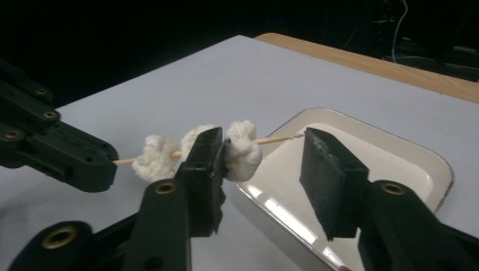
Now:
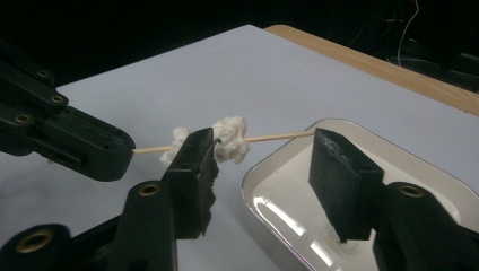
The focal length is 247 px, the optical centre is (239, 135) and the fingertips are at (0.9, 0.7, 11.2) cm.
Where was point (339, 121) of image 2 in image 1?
[321, 110]
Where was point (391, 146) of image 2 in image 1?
[372, 128]
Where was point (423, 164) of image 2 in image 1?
[406, 143]
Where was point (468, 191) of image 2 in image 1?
[443, 164]
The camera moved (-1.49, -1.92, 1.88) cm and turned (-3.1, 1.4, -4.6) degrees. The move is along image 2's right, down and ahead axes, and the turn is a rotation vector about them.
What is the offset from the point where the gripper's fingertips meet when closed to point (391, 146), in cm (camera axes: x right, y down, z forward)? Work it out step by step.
In image 1: (372, 128)
Lens distortion: small
Corrected for the turn = (372, 128) rotated by (3.1, -1.4, 4.6) degrees = (365, 125)
Disparity in x = 365 - 391 = -26 px
Pixels from centre = 365 - 239 = 126 px
Depth = (focal length · move right - pixels from centre · move ahead) / disparity = (247 · (-1.49) - 126 · 1.88) / (-26) = (-368.03 - 236.88) / (-26) = -604.91 / (-26) = 23.3 cm
Right of the camera ≈ 14.5 cm
Down from the camera ≈ 1.0 cm
From the fingertips = (right, down, depth) - fingertips = (14.5, 1.0, 23.3) - (0.9, 0.7, 11.2) = (13.6, 0.3, 12.1) cm
Would the fingertips close on that exact spot? no
